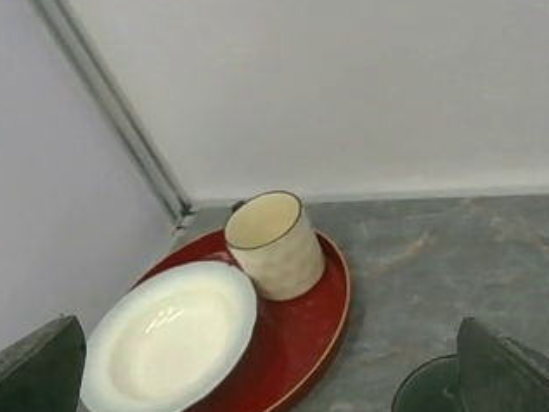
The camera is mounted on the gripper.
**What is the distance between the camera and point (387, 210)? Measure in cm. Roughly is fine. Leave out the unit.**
78

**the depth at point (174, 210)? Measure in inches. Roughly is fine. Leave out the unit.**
39

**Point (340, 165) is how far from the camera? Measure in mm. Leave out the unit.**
834

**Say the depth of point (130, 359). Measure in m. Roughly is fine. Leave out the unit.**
0.72

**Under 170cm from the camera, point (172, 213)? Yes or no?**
Yes

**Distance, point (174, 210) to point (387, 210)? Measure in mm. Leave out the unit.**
345

